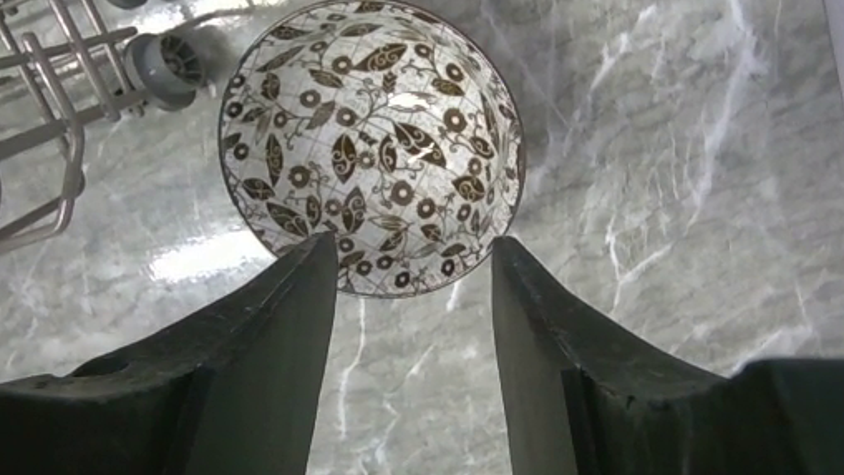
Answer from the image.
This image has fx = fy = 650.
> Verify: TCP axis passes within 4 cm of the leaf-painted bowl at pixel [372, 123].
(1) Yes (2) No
(2)
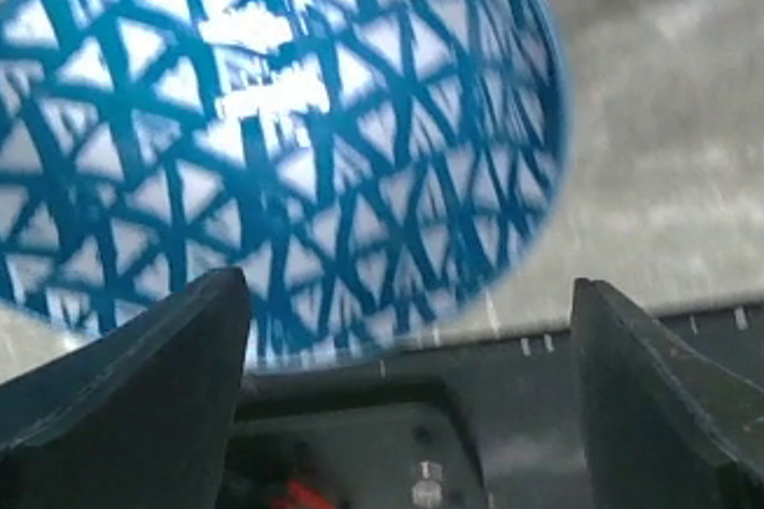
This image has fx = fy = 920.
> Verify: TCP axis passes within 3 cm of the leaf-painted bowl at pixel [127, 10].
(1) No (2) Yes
(1)
